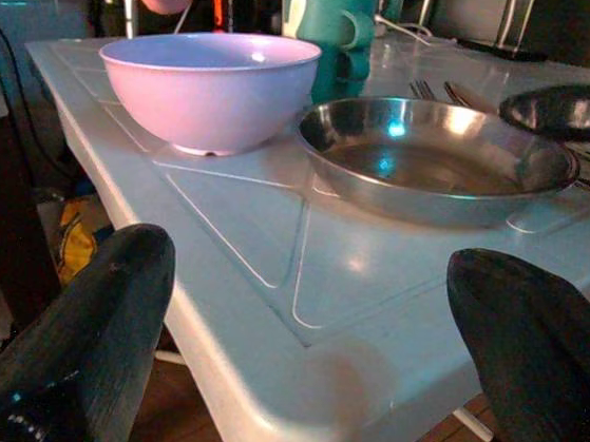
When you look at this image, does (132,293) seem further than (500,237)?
No

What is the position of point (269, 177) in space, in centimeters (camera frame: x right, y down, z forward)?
(-1.6, -2.7, 26.3)

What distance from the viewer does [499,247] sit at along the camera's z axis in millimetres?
212

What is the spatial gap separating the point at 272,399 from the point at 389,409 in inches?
1.42

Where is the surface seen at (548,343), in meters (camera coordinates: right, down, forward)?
(0.039, 0.019, 0.067)

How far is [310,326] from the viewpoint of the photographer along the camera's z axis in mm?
158

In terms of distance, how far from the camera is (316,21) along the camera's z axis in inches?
13.55

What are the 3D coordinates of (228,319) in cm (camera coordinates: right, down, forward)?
(-2.5, 3.7, 15.9)

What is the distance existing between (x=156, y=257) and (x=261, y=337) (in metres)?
0.076

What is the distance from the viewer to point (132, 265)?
7.6 centimetres

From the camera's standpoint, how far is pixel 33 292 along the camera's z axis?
1.671 ft

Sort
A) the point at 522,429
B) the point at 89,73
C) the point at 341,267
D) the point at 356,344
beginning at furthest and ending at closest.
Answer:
the point at 89,73 → the point at 341,267 → the point at 356,344 → the point at 522,429

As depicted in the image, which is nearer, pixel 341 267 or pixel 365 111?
pixel 341 267

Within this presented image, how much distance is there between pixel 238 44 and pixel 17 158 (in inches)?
10.17

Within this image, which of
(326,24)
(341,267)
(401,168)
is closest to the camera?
(341,267)

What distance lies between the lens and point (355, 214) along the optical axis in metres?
0.232

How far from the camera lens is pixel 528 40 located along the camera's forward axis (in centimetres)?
95.0

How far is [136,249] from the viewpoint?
82 millimetres

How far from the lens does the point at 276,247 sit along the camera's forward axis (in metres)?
0.201

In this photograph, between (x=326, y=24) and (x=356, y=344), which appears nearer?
(x=356, y=344)

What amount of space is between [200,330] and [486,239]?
0.147 m

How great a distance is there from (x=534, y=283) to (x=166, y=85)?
0.214 m

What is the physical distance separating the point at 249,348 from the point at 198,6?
0.768m
